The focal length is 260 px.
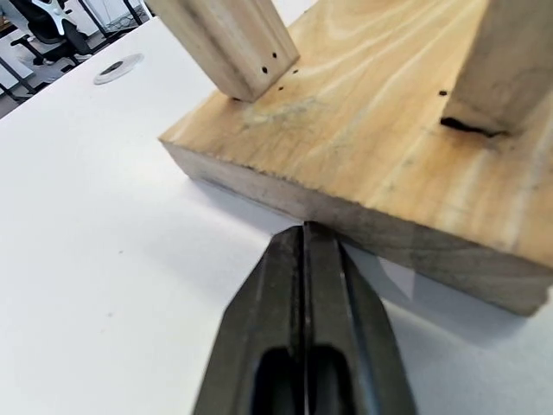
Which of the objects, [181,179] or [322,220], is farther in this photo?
[181,179]

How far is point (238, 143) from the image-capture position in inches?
4.38

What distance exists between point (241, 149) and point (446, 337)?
9.7 centimetres

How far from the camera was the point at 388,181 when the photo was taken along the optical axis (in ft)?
0.24

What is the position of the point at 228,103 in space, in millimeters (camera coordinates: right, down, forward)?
(-33, -61, 136)

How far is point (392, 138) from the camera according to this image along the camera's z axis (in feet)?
0.28

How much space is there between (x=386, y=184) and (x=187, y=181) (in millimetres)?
120

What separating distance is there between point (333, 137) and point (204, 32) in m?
0.08

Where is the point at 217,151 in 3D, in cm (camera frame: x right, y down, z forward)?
(-3.2, -3.0, 11.2)

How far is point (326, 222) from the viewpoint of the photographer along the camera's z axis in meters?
0.09

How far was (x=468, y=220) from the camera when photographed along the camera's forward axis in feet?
0.20

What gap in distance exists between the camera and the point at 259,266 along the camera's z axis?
0.226ft

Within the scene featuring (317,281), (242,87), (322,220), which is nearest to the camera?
(317,281)

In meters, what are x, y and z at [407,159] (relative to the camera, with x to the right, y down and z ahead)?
(0.034, -0.018, 0.077)

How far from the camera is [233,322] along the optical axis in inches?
2.35

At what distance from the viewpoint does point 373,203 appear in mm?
71

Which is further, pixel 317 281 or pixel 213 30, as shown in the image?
pixel 213 30

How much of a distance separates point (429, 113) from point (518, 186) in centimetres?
3.6

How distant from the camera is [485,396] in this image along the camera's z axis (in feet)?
0.22

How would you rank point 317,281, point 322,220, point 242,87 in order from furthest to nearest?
point 242,87 > point 322,220 > point 317,281

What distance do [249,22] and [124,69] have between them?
0.959 ft

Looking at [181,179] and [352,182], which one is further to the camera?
[181,179]
